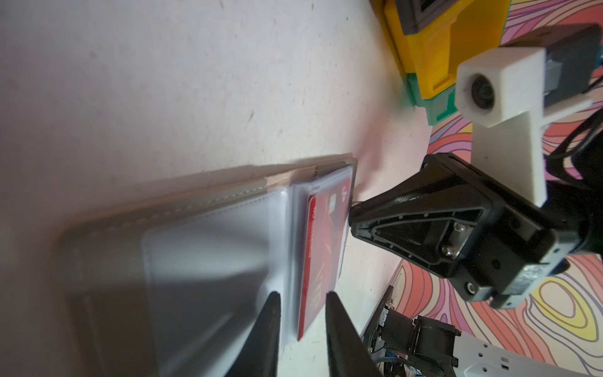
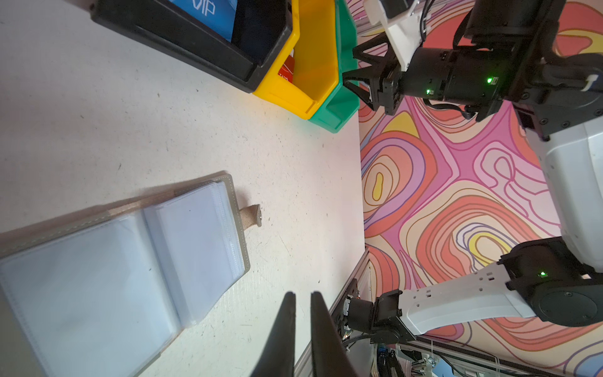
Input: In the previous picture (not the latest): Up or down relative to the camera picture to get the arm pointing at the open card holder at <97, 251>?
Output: up
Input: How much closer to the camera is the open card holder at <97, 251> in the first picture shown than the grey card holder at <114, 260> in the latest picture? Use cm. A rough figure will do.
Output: 8 centimetres
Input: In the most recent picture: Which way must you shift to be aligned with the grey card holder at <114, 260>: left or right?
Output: left
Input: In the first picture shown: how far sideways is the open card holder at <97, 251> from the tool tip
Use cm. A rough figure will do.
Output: left by 5 centimetres
